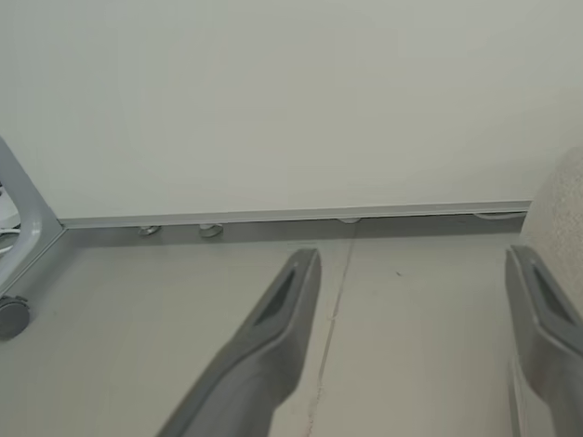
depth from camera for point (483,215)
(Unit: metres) 0.722 metres
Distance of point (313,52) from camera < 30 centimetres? no
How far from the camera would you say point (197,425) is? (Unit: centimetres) 7.0 centimetres
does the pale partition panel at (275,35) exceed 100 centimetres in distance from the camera no
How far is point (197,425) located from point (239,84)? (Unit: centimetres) 58.9 centimetres
